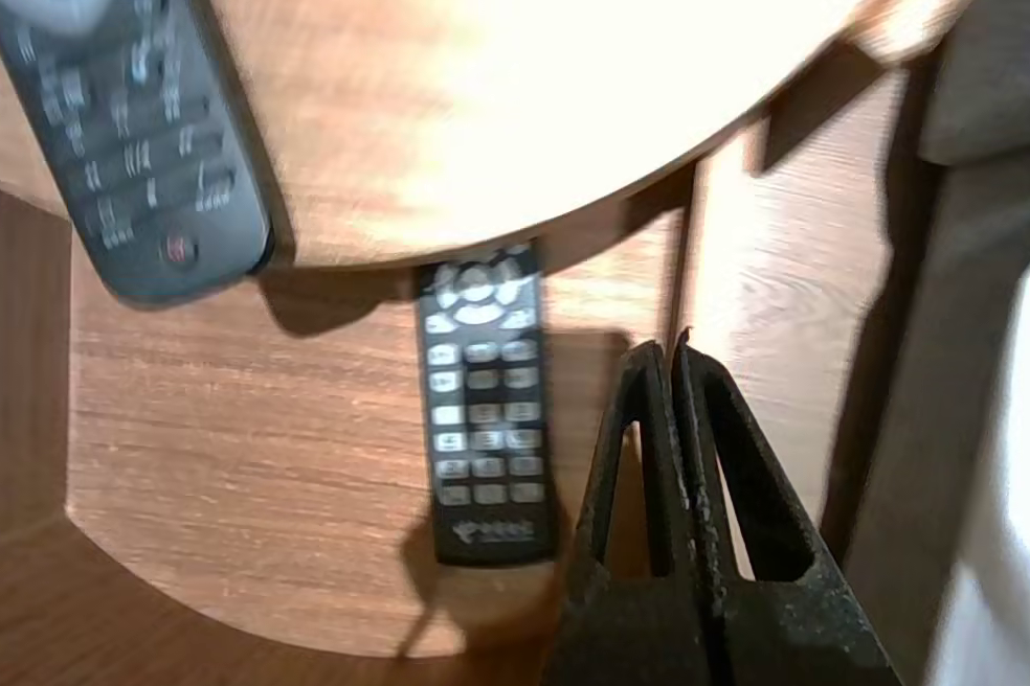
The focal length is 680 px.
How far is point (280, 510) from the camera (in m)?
0.29
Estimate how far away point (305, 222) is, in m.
0.18
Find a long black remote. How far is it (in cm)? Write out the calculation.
Position in the image: (128, 141)
Endpoints: (46, 163), (240, 85)
Size in the image = √((240 - 46)² + (163 - 85)²) = 209 px
True size ≈ 4.9 cm
Depth = focal length × true size / size in the image = 680 × 4.9 / 209 = 15.9 cm
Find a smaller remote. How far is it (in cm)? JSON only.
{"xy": [483, 412], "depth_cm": 27.8}
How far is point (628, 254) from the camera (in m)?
0.27
